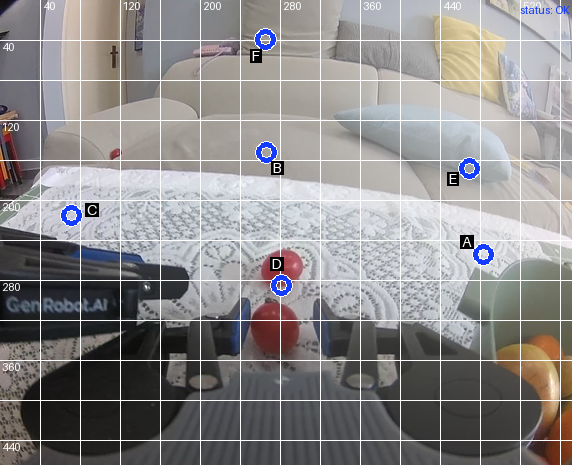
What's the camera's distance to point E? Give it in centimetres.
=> 48.0 cm
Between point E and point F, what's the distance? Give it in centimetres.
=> 98.8 cm
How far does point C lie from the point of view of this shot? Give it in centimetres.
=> 29.0 cm
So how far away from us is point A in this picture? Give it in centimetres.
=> 26.7 cm
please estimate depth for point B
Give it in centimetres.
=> 51.0 cm
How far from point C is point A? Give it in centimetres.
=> 55.1 cm
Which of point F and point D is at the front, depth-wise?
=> point D
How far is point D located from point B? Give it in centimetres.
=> 37.0 cm
